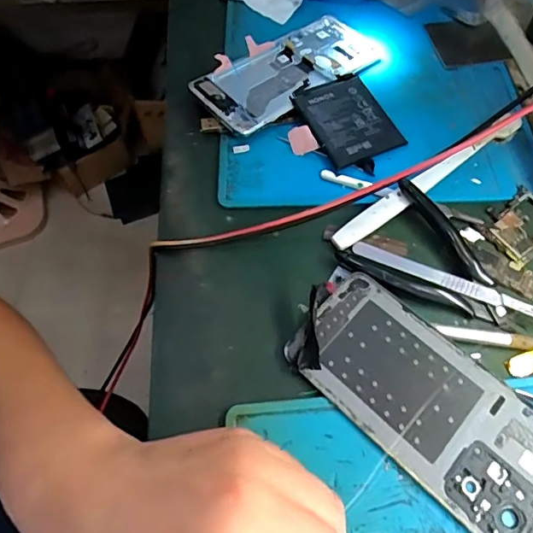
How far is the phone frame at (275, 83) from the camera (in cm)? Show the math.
Opposite edges: (210, 112), (366, 36)
Real size ≈ 14.8 cm
Apparent size = sqrt((366 - 210)^2 + (112 - 36)^2) = 174 px
Focal length ≈ 480 px
Depth = focal length * real size / apparent size = 480 * 14.8 / 174 = 40.8 cm
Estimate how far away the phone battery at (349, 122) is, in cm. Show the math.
Opposite edges: (291, 99), (406, 144)
Real size ≈ 9.6 cm
Apparent size = sqrt((406 - 291)^2 + (144 - 99)^2) = 123 px
Depth = focal length * real size / apparent size = 480 * 9.6 / 123 = 37.5 cm
